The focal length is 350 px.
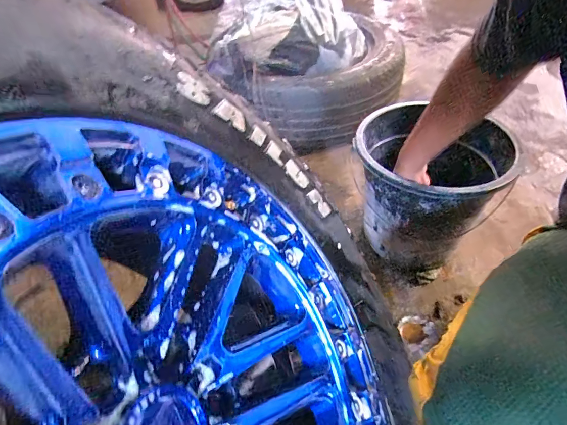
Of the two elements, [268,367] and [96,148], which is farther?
[268,367]

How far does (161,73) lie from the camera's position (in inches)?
11.98

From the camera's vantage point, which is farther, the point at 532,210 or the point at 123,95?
the point at 532,210

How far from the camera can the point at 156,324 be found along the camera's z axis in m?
0.287

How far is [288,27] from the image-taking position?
0.965m

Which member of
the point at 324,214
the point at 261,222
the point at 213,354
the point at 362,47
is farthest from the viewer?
the point at 362,47

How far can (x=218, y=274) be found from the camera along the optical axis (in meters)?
0.354

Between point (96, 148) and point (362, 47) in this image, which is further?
point (362, 47)

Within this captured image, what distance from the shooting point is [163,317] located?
0.293 m

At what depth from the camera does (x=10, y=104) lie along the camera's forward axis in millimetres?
202

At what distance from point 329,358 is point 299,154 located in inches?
30.62

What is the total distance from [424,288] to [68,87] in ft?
2.467

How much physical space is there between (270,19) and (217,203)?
0.832 metres

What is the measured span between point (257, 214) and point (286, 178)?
7.4cm

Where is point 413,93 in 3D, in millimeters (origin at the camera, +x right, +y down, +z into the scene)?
(493, -455, 1348)

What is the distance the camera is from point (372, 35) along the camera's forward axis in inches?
45.83

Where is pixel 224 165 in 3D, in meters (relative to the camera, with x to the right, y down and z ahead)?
(-0.059, -0.047, 0.353)

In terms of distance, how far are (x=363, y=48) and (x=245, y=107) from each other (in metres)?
0.958

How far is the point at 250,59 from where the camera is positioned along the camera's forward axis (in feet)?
3.148

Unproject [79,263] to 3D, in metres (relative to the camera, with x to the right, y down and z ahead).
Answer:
(-0.133, 0.033, 0.231)

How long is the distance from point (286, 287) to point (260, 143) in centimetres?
16.2

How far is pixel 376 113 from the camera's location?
76.3 cm

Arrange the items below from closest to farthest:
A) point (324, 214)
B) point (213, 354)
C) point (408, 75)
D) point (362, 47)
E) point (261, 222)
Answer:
point (213, 354) → point (261, 222) → point (324, 214) → point (362, 47) → point (408, 75)
